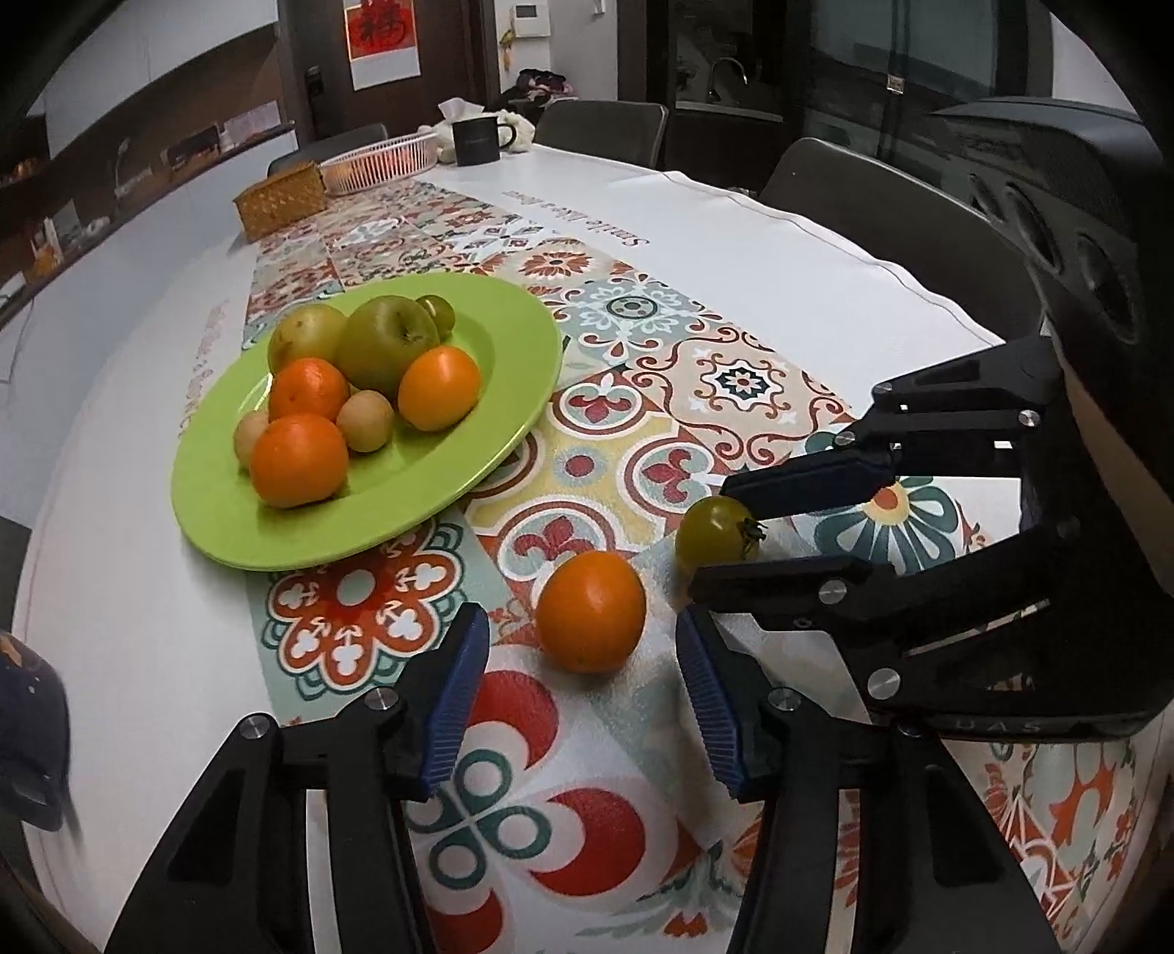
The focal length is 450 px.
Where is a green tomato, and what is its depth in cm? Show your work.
Location: (715, 528)
Opposite edges: (675, 553), (751, 516)
Apparent size = sqrt((751 - 675)^2 + (553 - 516)^2) = 85 px
Actual size: about 2.6 cm
Depth = focal length * actual size / apparent size = 450 * 2.6 / 85 = 13.8 cm
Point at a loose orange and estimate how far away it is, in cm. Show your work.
Location: (591, 613)
Opposite edges: (584, 674), (597, 550)
Apparent size = sqrt((597 - 584)^2 + (674 - 550)^2) = 125 px
Actual size: about 3.5 cm
Depth = focal length * actual size / apparent size = 450 * 3.5 / 125 = 12.6 cm
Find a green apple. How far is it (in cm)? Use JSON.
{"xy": [386, 351], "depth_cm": 17.4}
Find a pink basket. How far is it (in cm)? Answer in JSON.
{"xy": [382, 161], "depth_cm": 59.0}
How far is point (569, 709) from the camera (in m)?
0.124
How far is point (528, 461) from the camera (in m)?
0.184
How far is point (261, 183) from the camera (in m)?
0.508
